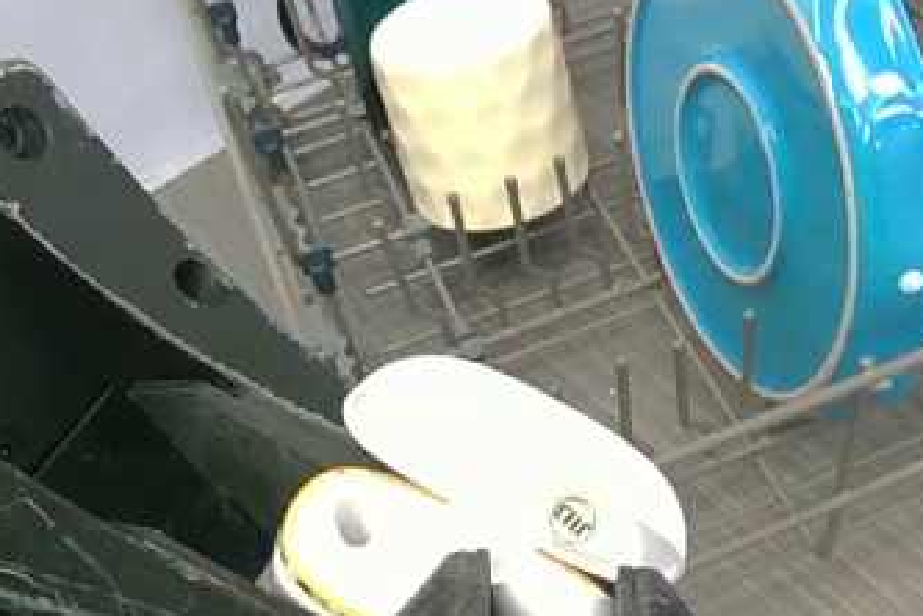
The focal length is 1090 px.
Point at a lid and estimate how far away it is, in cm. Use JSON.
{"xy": [489, 442], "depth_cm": 15.2}
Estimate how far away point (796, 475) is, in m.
0.48
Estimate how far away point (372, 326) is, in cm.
52.7
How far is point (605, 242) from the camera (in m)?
0.55
